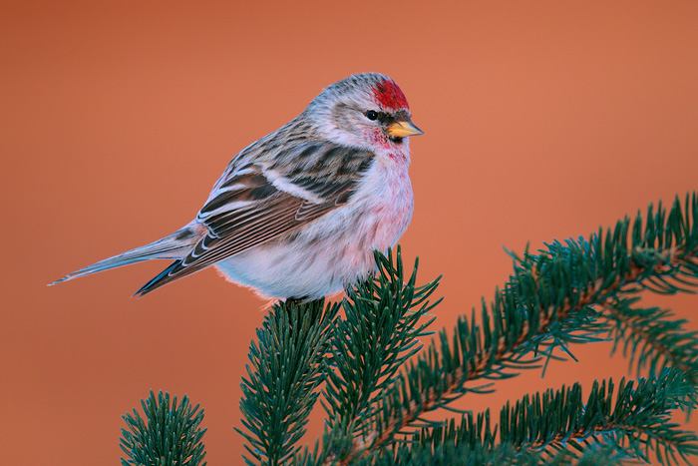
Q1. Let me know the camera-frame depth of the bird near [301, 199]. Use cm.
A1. 26.2

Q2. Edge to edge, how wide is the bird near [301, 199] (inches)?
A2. 2.0

